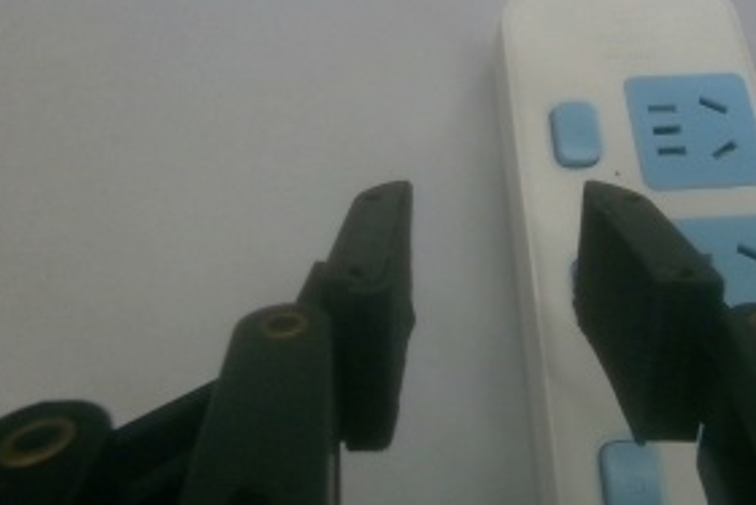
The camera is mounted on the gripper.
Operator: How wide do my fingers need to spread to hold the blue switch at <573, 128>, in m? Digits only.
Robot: 0.012
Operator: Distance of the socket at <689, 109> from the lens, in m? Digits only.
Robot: 0.161
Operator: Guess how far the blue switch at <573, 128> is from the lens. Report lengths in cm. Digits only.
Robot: 15.7
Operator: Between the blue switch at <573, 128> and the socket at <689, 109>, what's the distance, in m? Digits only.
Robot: 0.034
